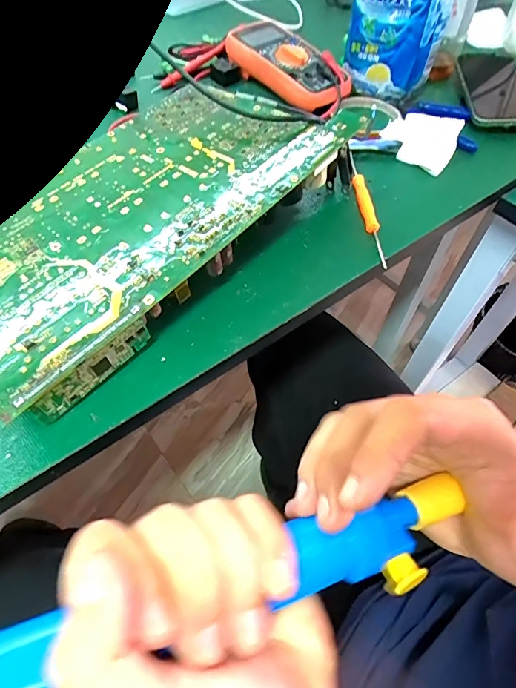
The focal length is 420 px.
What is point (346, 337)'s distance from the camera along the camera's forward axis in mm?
597

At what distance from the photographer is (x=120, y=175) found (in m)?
0.36

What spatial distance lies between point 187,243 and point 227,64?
0.38 meters

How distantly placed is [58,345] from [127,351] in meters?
0.04

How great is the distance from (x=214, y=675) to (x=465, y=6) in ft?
2.29

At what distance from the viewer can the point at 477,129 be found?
48.8 centimetres

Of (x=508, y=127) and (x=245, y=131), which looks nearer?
(x=245, y=131)

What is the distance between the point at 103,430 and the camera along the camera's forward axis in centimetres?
27.5

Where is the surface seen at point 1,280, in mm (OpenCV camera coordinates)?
(-183, -45, 301)

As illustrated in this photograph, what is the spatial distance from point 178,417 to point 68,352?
2.852 feet

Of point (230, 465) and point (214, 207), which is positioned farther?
point (230, 465)

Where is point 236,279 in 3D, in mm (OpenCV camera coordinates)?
(-18, -54, 352)

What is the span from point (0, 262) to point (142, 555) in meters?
0.27

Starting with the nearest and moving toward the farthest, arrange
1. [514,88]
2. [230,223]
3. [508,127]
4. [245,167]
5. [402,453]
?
[402,453] → [230,223] → [245,167] → [508,127] → [514,88]

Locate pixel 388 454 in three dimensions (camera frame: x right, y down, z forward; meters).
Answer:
(0.048, 0.041, 0.155)

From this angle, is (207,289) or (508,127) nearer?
(207,289)

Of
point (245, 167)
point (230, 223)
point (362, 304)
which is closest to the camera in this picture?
point (230, 223)

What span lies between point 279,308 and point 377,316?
94.3 cm

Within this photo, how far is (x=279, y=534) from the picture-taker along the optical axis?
0.506 feet

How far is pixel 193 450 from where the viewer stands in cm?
110.9

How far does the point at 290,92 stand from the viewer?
51.9cm

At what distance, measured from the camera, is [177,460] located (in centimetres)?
109.0

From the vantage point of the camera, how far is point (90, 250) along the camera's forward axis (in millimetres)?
313
